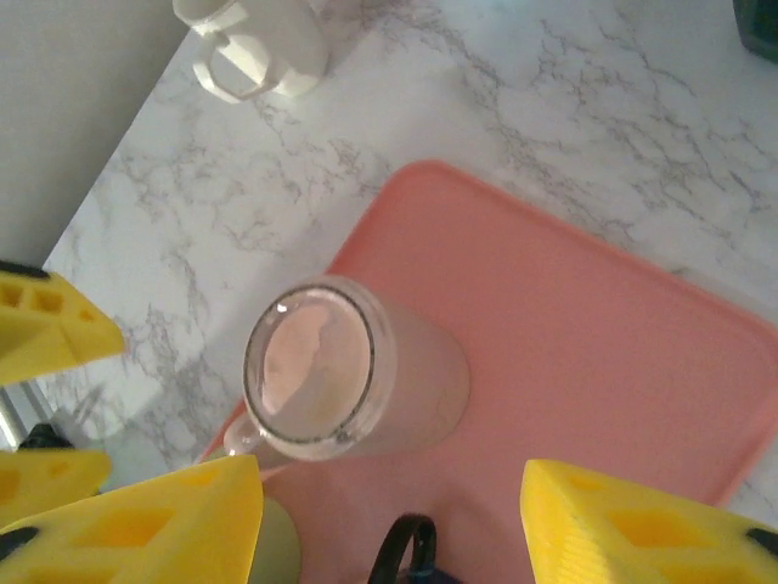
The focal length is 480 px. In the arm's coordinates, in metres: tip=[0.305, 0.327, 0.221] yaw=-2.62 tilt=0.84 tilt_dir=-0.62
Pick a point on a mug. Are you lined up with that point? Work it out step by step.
Mug: at (271, 39)
Spot straight below the gripper: (546, 463)
Error right in the picture ≈ -0.164 m
Error up in the picture ≈ 0.307 m
Picture right, in the arm's axes = (cos(yaw), sin(yaw)) = (cos(-2.62), sin(-2.62)) = (-0.867, -0.498)
Picture up, in the arm's axes = (-sin(yaw), cos(yaw)) = (0.498, -0.867)
Move = error right × picture right + error up × picture up = -0.164 × (-0.867, -0.498) + 0.307 × (0.498, -0.867) = (0.295, -0.184) m
Goal = tip + move = (0.305, 0.327) + (0.295, -0.184) = (0.600, 0.143) m
Length of the move = √(0.295² + (-0.184)²) = 0.348 m
Lined up (within 0.02 m)? 0.348 ≥ 0.02, so no
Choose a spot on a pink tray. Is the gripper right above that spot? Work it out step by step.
Pink tray: at (612, 368)
Spot straight below the gripper: (546, 463)
Error right in the picture ≈ 0.040 m
Error up in the picture ≈ 0.051 m
Picture right, in the arm's axes = (cos(yaw), sin(yaw)) = (cos(-2.62), sin(-2.62)) = (-0.867, -0.498)
Picture up, in the arm's axes = (-sin(yaw), cos(yaw)) = (0.498, -0.867)
Move = error right × picture right + error up × picture up = 0.040 × (-0.867, -0.498) + 0.051 × (0.498, -0.867) = (-0.009, -0.064) m
Goal = tip + move = (0.305, 0.327) + (-0.009, -0.064) = (0.296, 0.263) m
Length of the move = √((-0.009)² + (-0.064)²) = 0.065 m
Lined up (within 0.02 m)? 0.065 ≥ 0.02, so no
